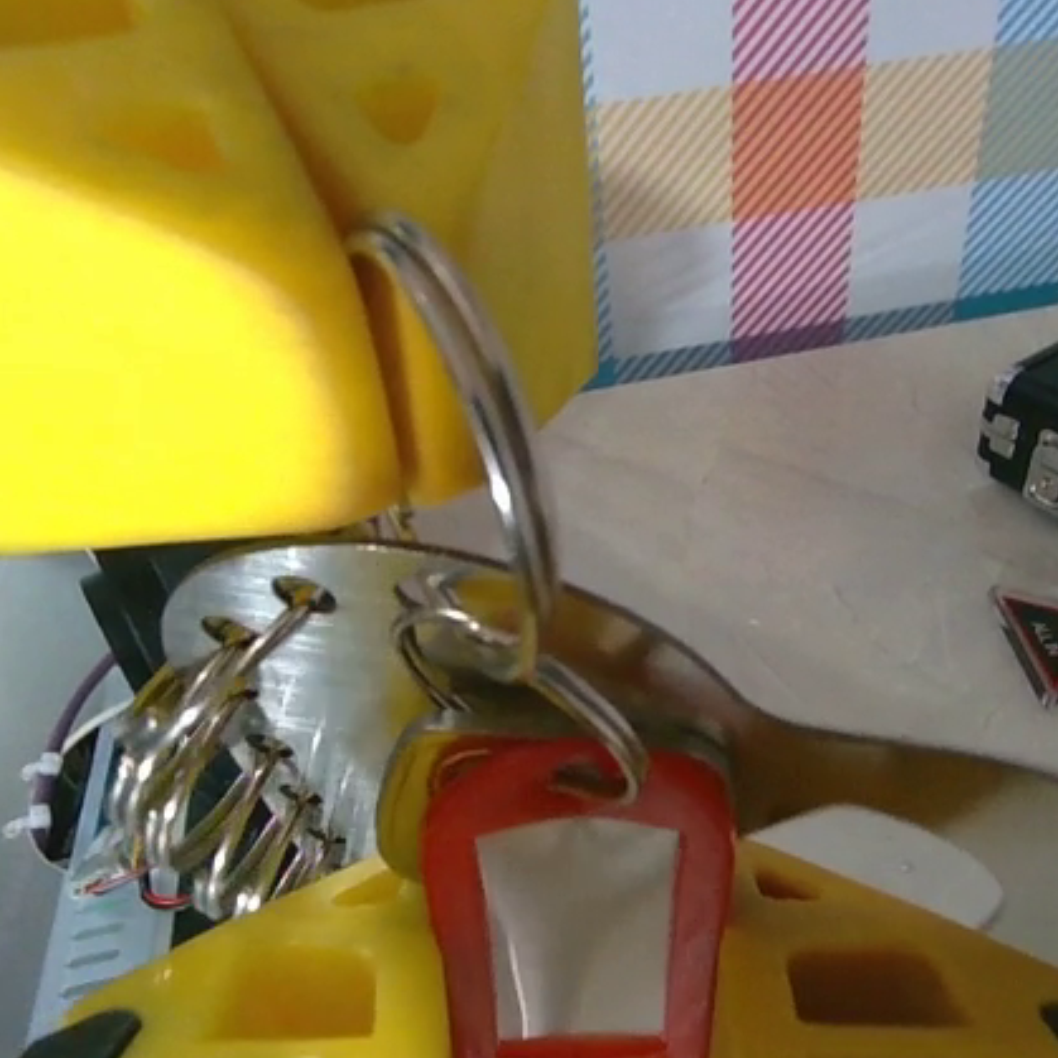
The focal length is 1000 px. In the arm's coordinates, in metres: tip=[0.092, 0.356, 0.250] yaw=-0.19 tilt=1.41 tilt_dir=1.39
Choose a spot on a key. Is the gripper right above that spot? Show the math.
Key: pixel (554, 917)
Going straight down, the gripper lands at: (582, 902)
Offset right in the image ≈ -0.002 m
Offset up in the image ≈ -0.010 m
Image right, in the arm's axes = (cos(yaw), sin(yaw)) = (cos(-0.19), sin(-0.19)) = (0.982, -0.189)
Image up, in the arm's axes = (-sin(yaw), cos(yaw)) = (0.189, 0.982)
Move = offset right * image right + offset up * image up = -0.002 * (0.982, -0.189) + (-0.010) * (0.189, 0.982) = (-0.004, -0.009) m
New position = tip + move = (0.092, 0.356) + (-0.004, -0.009) = (0.088, 0.347) m
Length of the move = sqrt((-0.004)^2 + (-0.009)^2) = 0.010 m
Lined up (within 0.02 m)? 0.010 < 0.02, so yes
